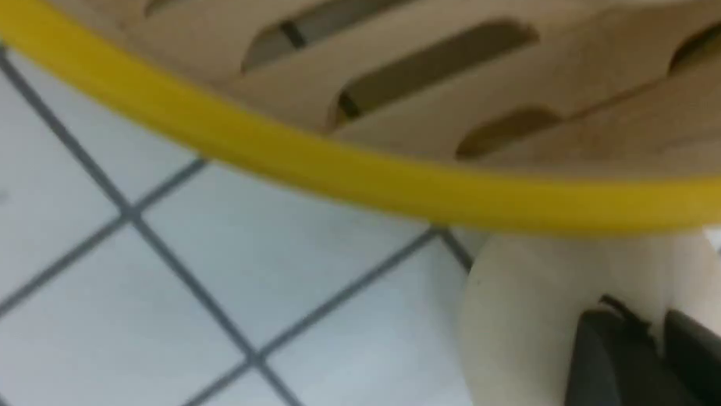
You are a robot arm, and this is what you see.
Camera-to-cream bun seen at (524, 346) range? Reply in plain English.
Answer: Close to 12.3 cm.
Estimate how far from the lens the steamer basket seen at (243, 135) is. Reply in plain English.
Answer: I'd estimate 7.6 cm.
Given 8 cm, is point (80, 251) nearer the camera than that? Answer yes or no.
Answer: No.
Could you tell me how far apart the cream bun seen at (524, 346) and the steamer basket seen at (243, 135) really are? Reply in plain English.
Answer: About 7.0 cm.
